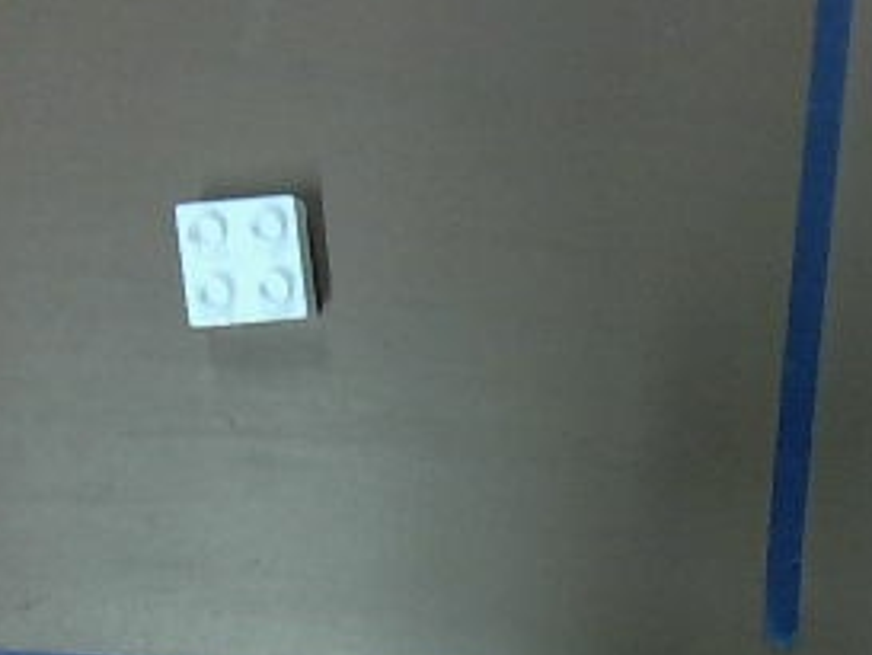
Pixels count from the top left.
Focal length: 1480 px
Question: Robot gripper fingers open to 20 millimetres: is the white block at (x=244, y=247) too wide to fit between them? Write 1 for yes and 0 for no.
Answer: 1

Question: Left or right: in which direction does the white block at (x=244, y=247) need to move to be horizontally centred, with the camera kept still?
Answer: right

